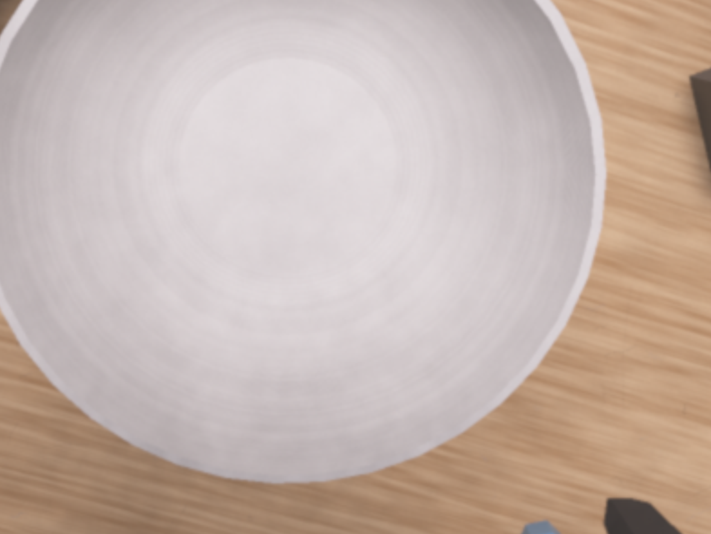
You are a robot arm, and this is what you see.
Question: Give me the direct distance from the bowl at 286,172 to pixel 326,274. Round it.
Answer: 0.04 meters

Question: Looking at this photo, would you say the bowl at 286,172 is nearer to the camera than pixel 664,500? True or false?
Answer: true

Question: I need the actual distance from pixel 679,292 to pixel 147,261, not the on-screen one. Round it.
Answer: 0.20 meters

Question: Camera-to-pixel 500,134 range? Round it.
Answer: 0.27 meters

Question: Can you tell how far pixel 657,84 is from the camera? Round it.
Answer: 0.30 meters

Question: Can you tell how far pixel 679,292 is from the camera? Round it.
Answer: 0.33 meters

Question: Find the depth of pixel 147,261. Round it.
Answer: 0.29 meters

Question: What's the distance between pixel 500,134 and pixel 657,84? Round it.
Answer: 0.07 meters

